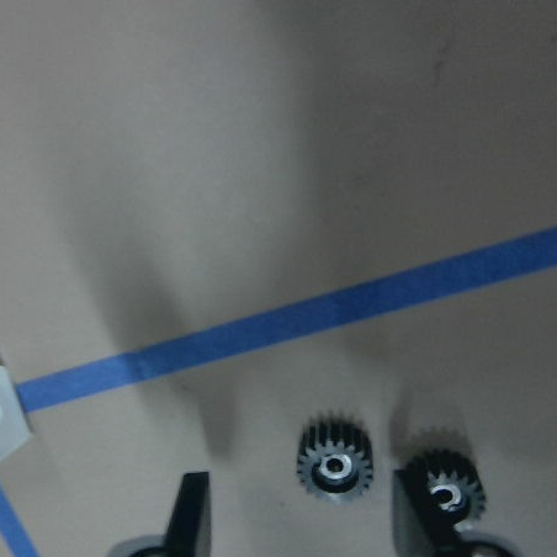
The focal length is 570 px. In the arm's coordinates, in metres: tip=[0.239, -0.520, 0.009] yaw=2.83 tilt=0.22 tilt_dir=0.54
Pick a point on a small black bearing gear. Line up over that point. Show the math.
Small black bearing gear: pixel (333, 467)
Where the gripper would land: (301, 490)
Error right in the picture ≈ 0.009 m
Error up in the picture ≈ 0.007 m
Picture right, in the arm's axes = (cos(yaw), sin(yaw)) = (cos(2.83), sin(2.83)) = (-0.952, 0.307)
Picture up, in the arm's axes = (-sin(yaw), cos(yaw)) = (-0.307, -0.952)
Move = error right · picture right + error up · picture up = 0.009 · (-0.952, 0.307) + 0.007 · (-0.307, -0.952) = (-0.011, -0.004) m
New position = tip + move = (0.239, -0.520) + (-0.011, -0.004) = (0.228, -0.524) m
Distance to move = √((-0.011)² + (-0.004)²) = 0.012 m
Lined up already (within 0.02 m)? 0.012 < 0.02, so yes
